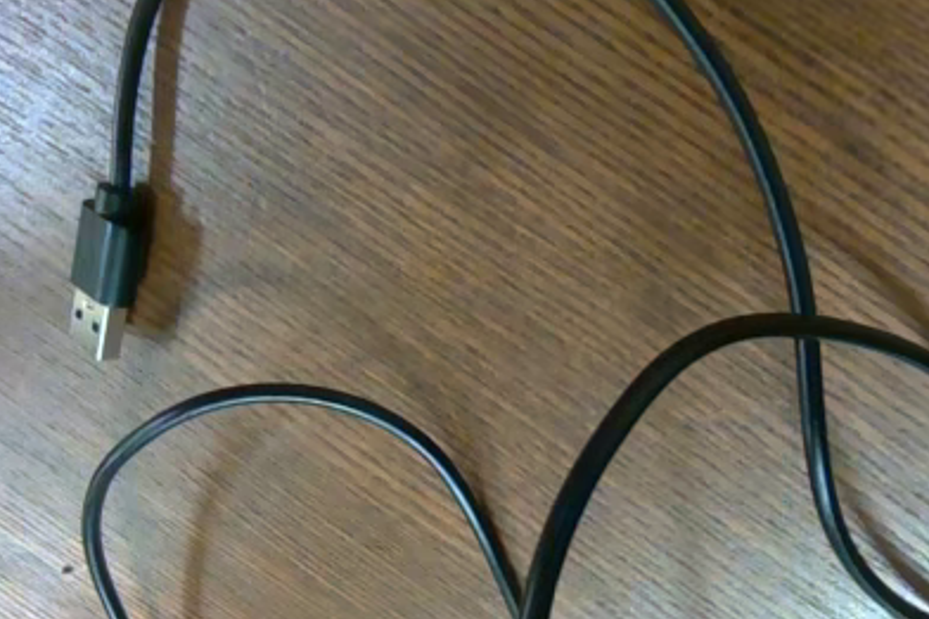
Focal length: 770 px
Question: I'm curious how wide the plug located at x=114, y=221 is.
Answer: 13 millimetres

Question: What's the z-distance of the plug located at x=114, y=221 from the camera?
Answer: 147 millimetres

